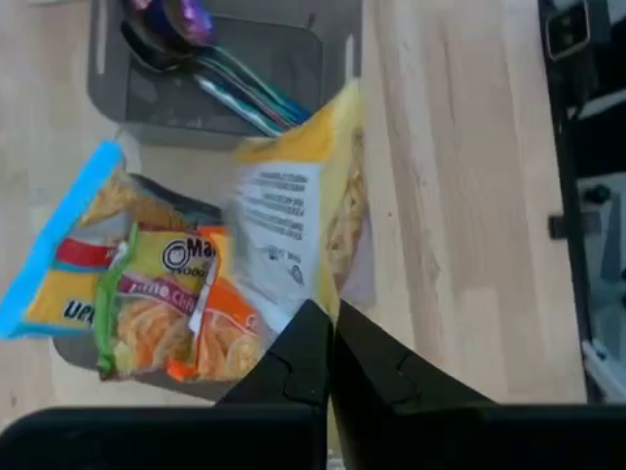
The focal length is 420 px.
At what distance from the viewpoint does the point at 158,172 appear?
0.36 meters

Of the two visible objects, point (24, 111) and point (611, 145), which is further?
point (611, 145)

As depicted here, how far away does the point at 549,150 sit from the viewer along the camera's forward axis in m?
0.46

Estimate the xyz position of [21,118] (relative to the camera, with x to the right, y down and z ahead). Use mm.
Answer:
(-240, -96, 329)

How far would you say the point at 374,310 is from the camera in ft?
1.33

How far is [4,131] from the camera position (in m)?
0.33

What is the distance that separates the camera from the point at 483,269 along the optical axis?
0.43 meters

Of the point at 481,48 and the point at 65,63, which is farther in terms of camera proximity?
the point at 481,48

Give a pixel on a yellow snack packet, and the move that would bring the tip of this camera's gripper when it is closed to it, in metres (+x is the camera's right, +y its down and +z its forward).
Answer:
(304, 235), offset (-0.004, -0.020, -0.009)

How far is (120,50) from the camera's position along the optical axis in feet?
1.14

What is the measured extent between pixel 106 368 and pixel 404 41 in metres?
0.39

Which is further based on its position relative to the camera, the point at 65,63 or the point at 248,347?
the point at 65,63

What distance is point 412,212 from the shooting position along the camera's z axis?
1.368 feet

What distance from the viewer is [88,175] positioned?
0.781 feet

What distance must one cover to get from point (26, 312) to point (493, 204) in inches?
16.21

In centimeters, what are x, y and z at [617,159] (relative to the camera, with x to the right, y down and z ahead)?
(81.0, -20.0, 118.6)

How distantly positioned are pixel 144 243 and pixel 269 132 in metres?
0.17

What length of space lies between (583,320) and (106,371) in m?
0.46
